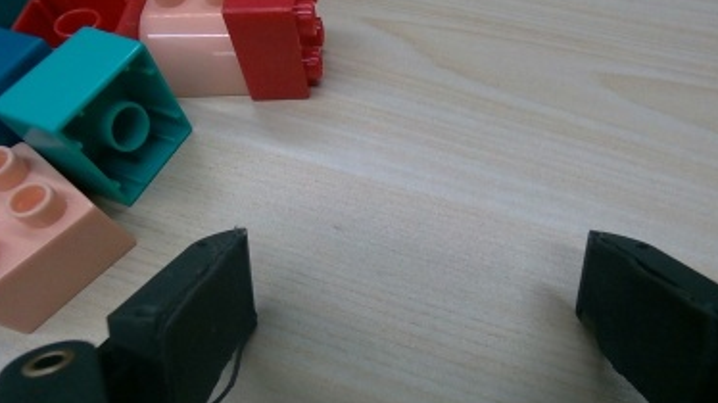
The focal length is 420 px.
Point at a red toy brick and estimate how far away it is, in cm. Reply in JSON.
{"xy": [273, 22], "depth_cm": 11.3}
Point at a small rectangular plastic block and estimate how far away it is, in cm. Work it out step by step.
Position in the image: (93, 110)
Edges: (54, 163), (148, 57)
Size in the image = √((148 − 54)² + (163 − 57)²) = 142 px
Physical size ≈ 3.6 cm
Distance = focal length × physical size / size in the image = 420 × 3.6 / 142 = 10.6 cm
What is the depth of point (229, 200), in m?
0.12
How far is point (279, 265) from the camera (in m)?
0.11
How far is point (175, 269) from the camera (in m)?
0.07
